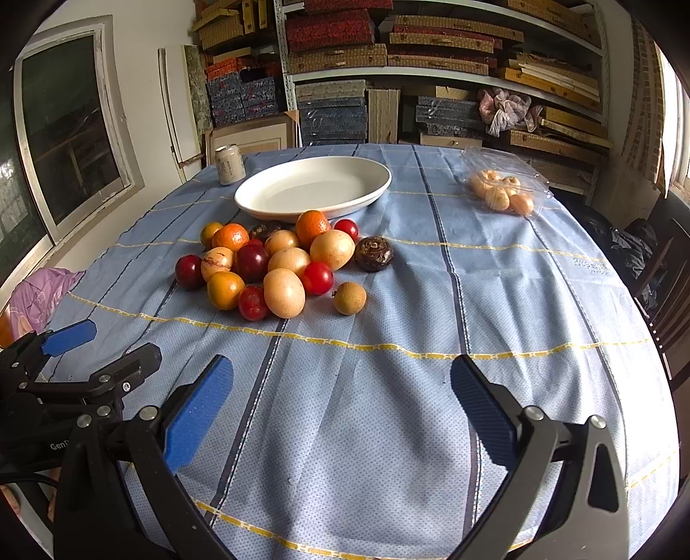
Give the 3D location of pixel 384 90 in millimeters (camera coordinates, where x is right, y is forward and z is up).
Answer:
(232, 1139, 1043)

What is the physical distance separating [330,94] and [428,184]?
1.17m

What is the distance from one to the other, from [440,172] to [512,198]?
199 millimetres

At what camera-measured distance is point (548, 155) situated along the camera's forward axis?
982mm

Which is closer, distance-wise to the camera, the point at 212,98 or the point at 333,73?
the point at 333,73

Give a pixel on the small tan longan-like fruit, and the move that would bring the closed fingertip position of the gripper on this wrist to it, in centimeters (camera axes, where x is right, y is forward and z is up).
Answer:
(349, 297), offset (0.7, 9.8, 2.4)

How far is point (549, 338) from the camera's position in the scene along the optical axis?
0.617ft

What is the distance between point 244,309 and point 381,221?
0.22m

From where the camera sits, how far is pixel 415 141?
129.5cm

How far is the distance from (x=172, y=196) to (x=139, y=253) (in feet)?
0.96

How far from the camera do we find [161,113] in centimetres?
104.7

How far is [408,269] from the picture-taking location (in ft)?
0.89

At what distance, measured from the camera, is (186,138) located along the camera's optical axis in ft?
4.22

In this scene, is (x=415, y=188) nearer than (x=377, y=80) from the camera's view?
Yes

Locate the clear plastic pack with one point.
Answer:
[503,190]

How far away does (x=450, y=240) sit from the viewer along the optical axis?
0.31m

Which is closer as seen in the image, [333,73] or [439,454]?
[439,454]

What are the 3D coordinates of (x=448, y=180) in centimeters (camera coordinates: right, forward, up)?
(21.4, 46.8, 20.5)

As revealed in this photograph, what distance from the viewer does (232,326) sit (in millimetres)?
237
